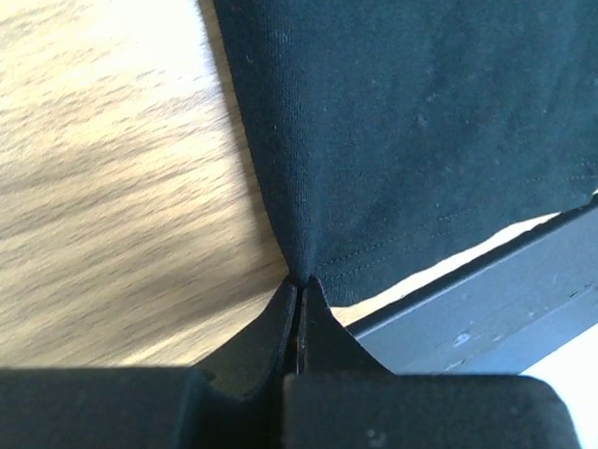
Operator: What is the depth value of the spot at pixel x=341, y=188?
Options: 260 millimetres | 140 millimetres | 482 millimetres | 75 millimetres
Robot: 140 millimetres
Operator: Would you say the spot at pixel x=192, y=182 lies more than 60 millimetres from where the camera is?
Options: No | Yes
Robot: Yes
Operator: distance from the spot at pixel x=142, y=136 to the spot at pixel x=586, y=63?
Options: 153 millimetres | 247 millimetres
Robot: 153 millimetres
